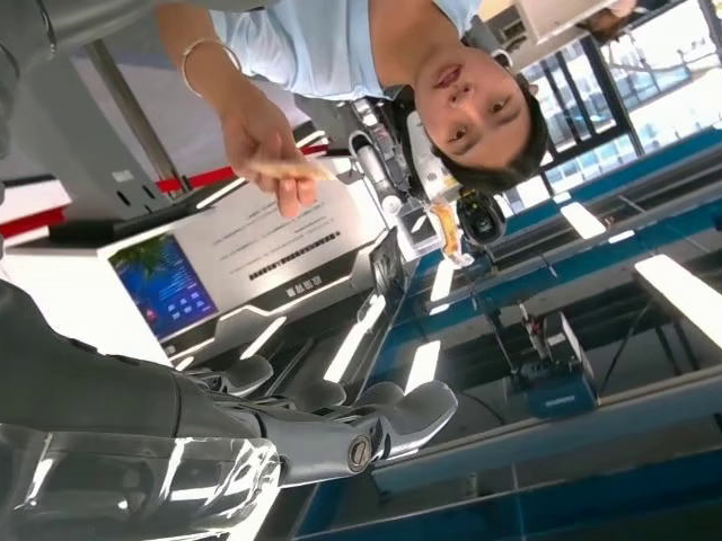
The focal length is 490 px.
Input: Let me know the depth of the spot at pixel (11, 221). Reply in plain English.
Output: Approximately 122.5 cm.
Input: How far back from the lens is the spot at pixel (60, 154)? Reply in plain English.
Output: That's 119.6 cm.
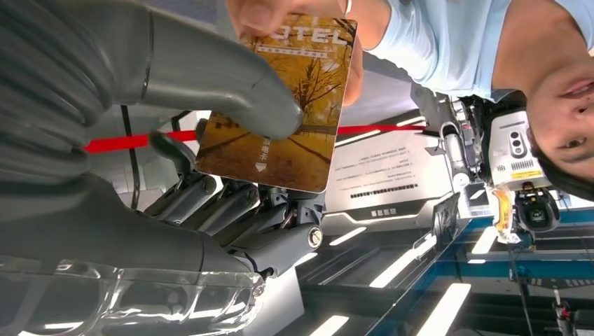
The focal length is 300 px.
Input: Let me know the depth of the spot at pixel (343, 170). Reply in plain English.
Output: Approximately 744.9 cm.
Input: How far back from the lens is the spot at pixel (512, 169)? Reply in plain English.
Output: That's 144.9 cm.
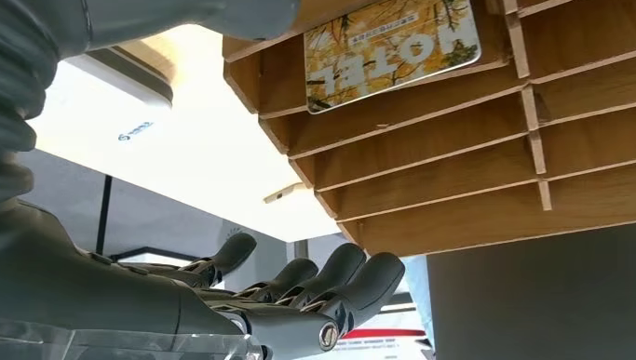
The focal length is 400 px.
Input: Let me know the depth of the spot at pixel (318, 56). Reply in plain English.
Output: Approximately 14.1 cm.
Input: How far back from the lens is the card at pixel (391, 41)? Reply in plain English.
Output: That's 12.9 cm.
